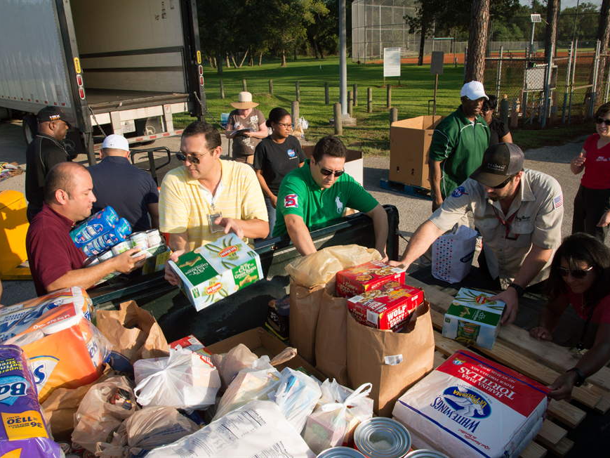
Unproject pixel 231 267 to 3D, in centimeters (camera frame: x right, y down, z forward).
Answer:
(-38, 20, 221)

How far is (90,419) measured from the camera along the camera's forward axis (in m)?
1.59

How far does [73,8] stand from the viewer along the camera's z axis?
12.4 metres

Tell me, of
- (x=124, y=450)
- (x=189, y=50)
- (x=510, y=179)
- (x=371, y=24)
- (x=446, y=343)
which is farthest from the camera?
(x=371, y=24)

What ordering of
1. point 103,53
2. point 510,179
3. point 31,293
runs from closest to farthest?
1. point 510,179
2. point 31,293
3. point 103,53

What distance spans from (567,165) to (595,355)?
8927 millimetres

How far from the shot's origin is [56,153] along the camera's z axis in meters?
5.00

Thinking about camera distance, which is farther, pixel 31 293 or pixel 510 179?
pixel 31 293

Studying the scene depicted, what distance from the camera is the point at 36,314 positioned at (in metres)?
1.80

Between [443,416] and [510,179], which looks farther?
[510,179]

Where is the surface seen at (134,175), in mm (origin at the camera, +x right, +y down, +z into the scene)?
(-1646, -512, 4098)

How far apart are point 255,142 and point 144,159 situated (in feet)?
18.5

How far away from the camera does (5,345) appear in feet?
5.25

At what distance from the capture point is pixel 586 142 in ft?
17.1

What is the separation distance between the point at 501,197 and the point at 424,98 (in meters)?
18.8

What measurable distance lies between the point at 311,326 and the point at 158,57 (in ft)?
33.1

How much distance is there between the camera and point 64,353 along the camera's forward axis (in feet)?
5.65

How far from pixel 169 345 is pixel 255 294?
885mm

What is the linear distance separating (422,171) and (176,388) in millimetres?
6721

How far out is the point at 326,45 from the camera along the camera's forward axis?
2404 inches

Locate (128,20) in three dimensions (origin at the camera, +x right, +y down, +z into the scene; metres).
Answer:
(-4.54, -5.34, 10.90)

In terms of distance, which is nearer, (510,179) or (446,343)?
(446,343)

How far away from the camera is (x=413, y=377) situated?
6.15ft
